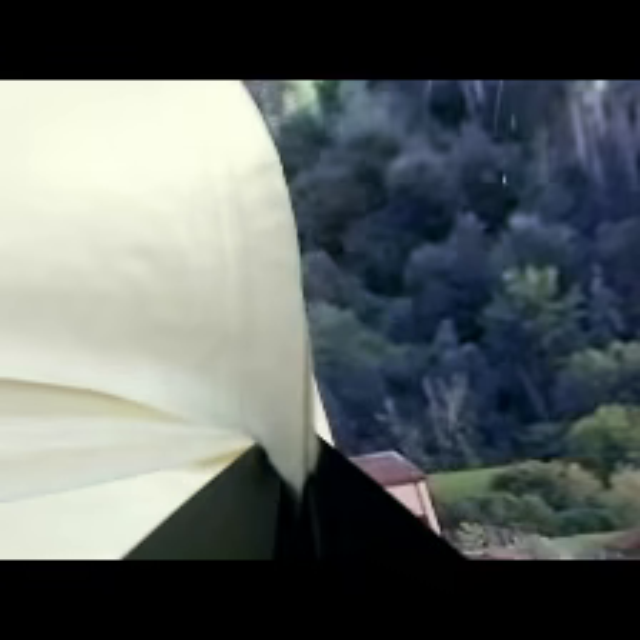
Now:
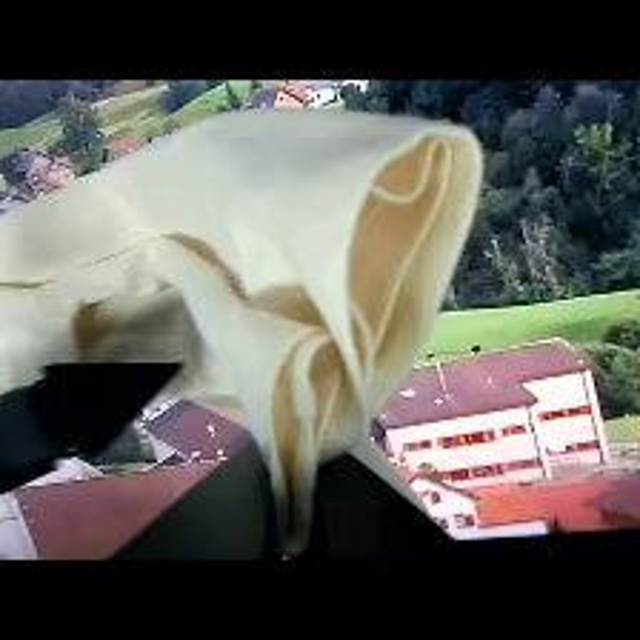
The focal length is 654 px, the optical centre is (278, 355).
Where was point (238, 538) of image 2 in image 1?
on the gripper
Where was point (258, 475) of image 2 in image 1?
on the gripper
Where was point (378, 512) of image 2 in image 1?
on the gripper
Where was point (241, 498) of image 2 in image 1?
on the gripper
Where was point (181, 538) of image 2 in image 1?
on the gripper
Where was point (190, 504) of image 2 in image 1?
on the gripper
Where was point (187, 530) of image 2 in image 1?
on the gripper
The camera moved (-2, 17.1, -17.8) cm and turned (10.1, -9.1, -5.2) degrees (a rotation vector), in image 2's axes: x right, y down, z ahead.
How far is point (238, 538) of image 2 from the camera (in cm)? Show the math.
Match in image 1: it moves with the camera, so can't triangulate
Depth ~ 14.6 cm
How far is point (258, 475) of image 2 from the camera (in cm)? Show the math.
Match in image 1: it moves with the camera, so can't triangulate
Depth ~ 16.9 cm
